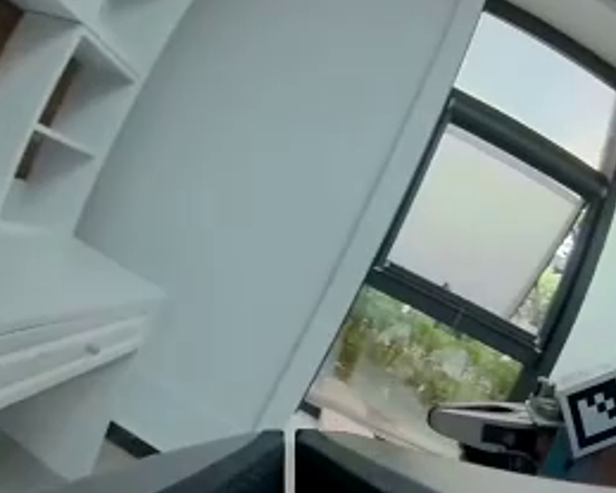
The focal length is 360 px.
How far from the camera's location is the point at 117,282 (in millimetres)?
794

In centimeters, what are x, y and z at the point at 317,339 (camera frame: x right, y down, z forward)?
(3.3, 31.3, 118.7)

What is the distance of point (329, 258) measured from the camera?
1.203 meters

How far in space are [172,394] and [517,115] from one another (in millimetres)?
1903

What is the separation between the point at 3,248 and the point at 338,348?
4.220 feet

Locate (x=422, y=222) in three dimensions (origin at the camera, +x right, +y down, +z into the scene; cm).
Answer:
(52.4, -11.1, 162.0)

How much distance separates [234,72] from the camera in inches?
48.94

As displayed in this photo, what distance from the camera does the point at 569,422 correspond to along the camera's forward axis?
0.885 feet

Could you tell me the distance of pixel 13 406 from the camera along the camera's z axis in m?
0.906

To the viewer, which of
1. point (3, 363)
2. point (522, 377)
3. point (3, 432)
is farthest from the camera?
point (522, 377)

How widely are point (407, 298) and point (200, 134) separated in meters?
1.037

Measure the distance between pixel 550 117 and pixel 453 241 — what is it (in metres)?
0.785

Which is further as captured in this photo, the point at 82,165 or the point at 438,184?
the point at 438,184

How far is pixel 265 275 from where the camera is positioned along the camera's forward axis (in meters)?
1.205

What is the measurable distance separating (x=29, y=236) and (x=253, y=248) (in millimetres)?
683

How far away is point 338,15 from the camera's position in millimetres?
1247

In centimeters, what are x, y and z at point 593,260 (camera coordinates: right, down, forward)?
(127.6, 5.4, 139.0)

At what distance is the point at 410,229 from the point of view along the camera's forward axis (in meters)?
1.625

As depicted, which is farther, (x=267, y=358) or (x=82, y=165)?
(x=267, y=358)

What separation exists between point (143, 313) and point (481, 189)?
4.925 ft

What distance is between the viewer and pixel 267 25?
124.9cm

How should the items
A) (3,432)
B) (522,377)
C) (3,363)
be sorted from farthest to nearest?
(522,377), (3,432), (3,363)

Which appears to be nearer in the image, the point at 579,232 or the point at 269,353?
the point at 269,353
